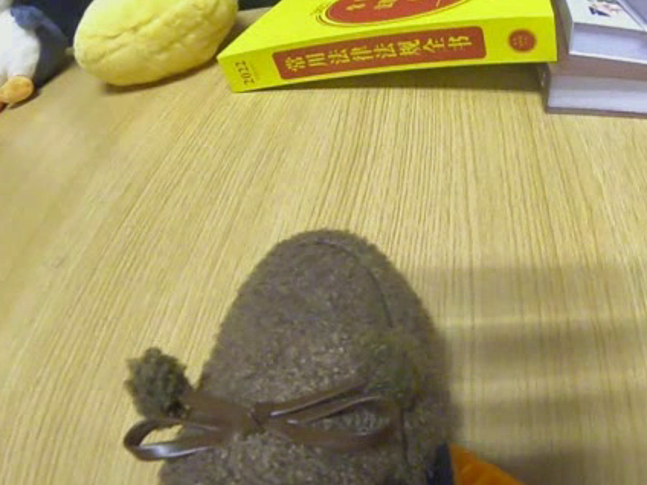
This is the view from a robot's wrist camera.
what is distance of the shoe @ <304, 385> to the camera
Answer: Its depth is about 13.5 cm.
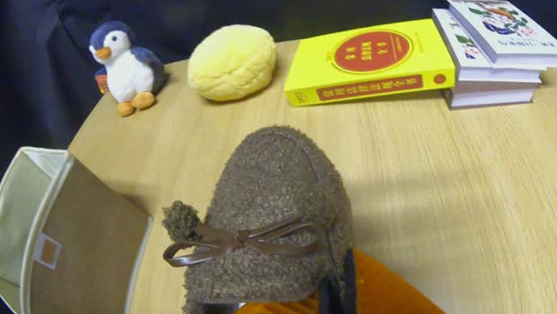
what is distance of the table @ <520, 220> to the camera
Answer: Its depth is about 25.2 cm.
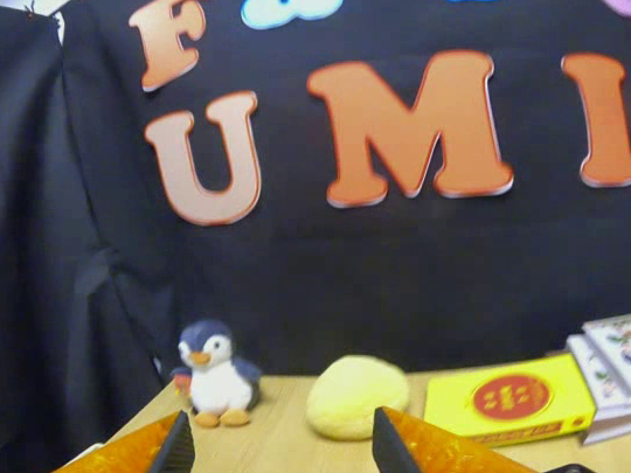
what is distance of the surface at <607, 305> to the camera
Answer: Its depth is about 61.0 cm.
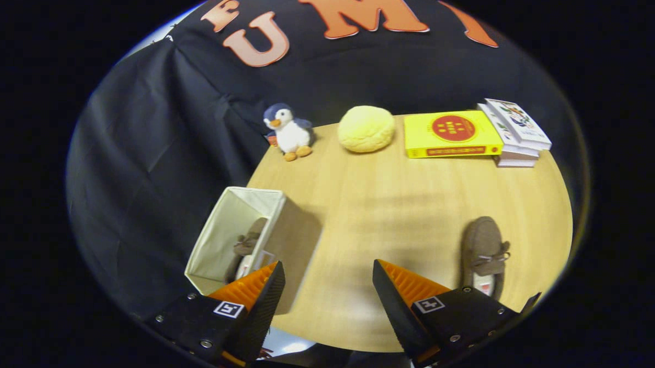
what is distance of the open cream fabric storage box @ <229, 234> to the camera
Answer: Its depth is about 36.6 cm.
